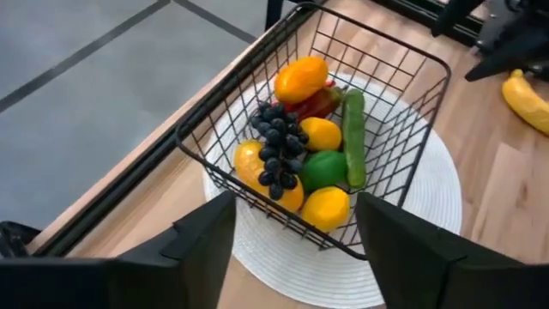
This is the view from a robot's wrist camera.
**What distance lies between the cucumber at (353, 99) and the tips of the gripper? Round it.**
~0.35 m.

